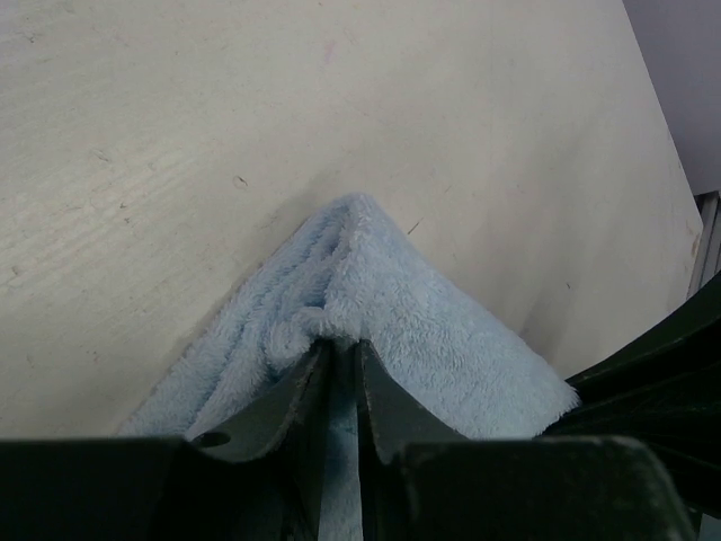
- How far from the camera would you say the blue towel seen at (429, 327) is? No need to be exact. Write numbers in words.
- Fifteen centimetres.
- Where along the depth axis is the point at (634, 132), counting from the camera? No need to be exact. Write numbers in words.
- Forty centimetres.
- Which of the point at (221, 61) and the point at (136, 287) is the camera farther from?
- The point at (221, 61).
- Tell me if the point at (466, 358) is farther away than the point at (45, 372). (yes/no)
- Yes.
- distance camera the point at (358, 333)
No need to be exact. Write numbers in words.
- Fourteen centimetres.
